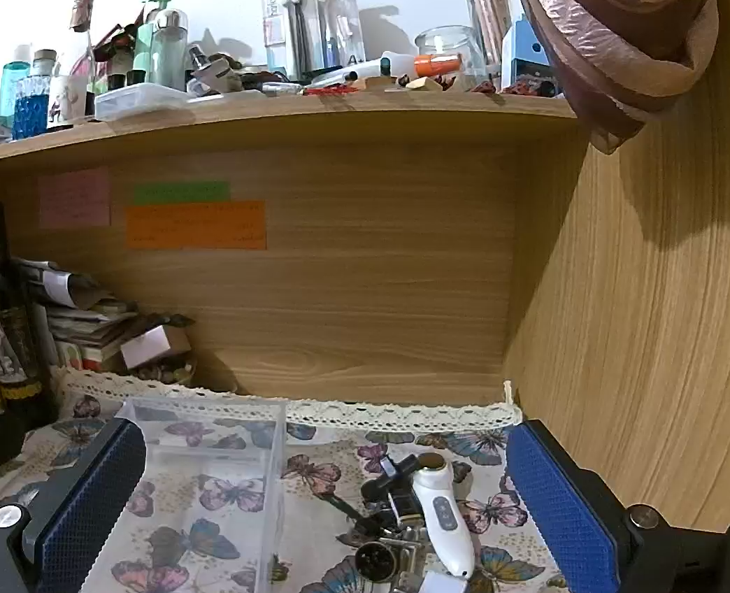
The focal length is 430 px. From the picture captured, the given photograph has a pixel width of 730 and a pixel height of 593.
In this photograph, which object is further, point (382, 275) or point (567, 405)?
point (382, 275)

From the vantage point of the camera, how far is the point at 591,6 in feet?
0.39

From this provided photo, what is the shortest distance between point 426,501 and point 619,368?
196 mm

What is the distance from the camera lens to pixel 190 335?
1.868 feet

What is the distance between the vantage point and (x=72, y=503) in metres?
0.06

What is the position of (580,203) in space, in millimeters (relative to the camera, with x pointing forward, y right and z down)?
(330, 184, -79)

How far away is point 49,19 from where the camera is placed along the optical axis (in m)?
0.47

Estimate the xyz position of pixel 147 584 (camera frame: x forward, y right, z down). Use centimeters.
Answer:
(23.5, -15.4, 21.3)

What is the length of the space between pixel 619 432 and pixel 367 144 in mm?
413

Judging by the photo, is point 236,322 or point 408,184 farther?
point 236,322

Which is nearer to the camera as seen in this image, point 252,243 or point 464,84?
point 464,84

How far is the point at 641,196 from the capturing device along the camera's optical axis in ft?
0.78

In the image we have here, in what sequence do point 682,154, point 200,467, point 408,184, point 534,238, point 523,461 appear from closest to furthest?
point 523,461
point 682,154
point 200,467
point 534,238
point 408,184

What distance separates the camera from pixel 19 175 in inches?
20.18

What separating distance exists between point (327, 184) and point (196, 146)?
16.6 centimetres

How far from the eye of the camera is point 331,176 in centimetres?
51.7

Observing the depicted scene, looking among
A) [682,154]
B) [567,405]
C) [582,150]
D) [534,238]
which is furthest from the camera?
[534,238]

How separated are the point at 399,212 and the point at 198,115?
28.6 centimetres

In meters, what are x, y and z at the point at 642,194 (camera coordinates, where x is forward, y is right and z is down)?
(0.235, 0.183, -0.066)

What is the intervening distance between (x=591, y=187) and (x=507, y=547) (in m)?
0.30

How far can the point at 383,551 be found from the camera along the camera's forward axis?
28.2 centimetres

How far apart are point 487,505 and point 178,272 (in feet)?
1.56

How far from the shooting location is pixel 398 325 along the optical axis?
0.56 m
